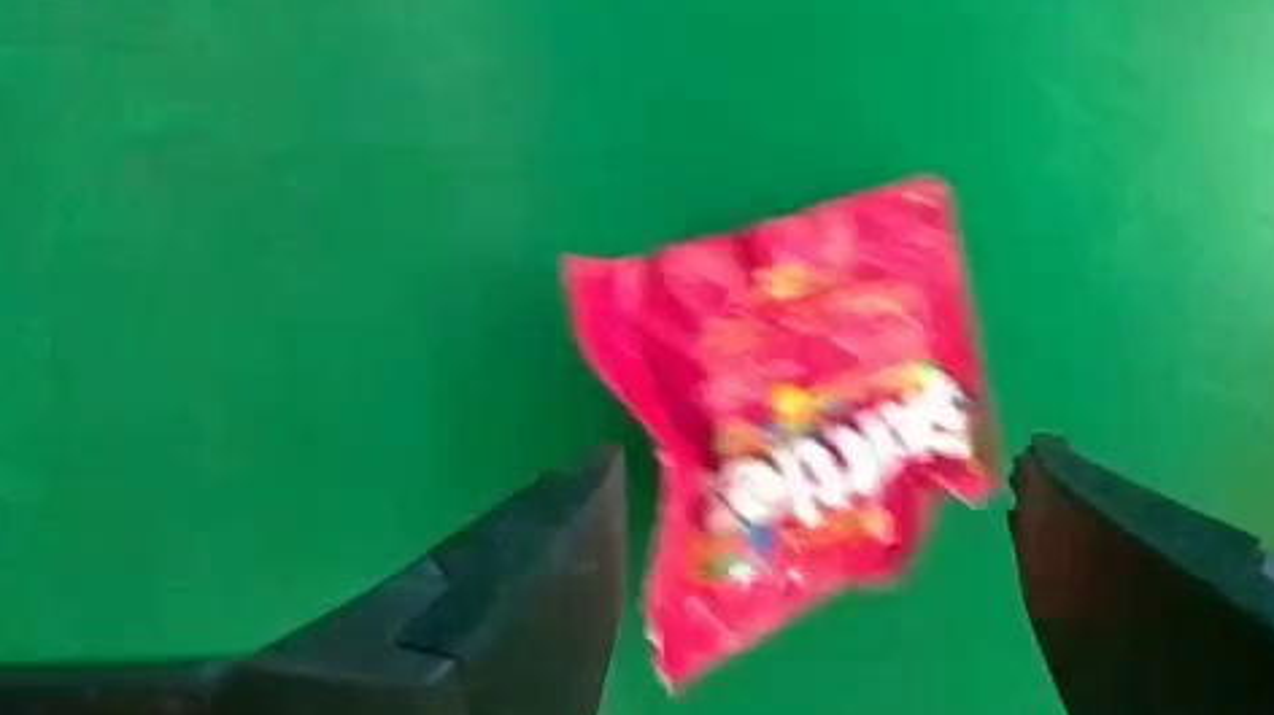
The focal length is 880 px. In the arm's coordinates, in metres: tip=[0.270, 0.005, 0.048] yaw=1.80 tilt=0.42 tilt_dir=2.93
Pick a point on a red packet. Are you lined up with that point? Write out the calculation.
Red packet: pixel (794, 406)
Going straight down, the gripper lands at: (766, 442)
Gap right in the image ≈ 0.005 m
Gap up in the image ≈ 0.006 m
Image right, in the arm's axes = (cos(yaw), sin(yaw)) = (cos(1.80), sin(1.80)) = (-0.227, 0.974)
Image up, in the arm's axes = (-sin(yaw), cos(yaw)) = (-0.974, -0.227)
Move = gap right × image right + gap up × image up = 0.005 × (-0.227, 0.974) + 0.006 × (-0.974, -0.227) = (-0.007, 0.004) m
Target = tip + move = (0.270, 0.005) + (-0.007, 0.004) = (0.263, 0.009) m
Length of the move = √((-0.007)² + 0.004²) = 0.008 m
Lined up (within 0.02 m)? 0.008 < 0.02, so yes
